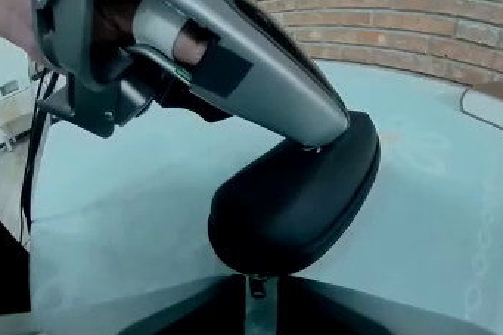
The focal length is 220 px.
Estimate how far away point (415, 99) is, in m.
0.36
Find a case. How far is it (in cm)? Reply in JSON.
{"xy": [294, 194], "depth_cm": 9.8}
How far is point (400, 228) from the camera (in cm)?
14.0
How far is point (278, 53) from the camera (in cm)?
10.2
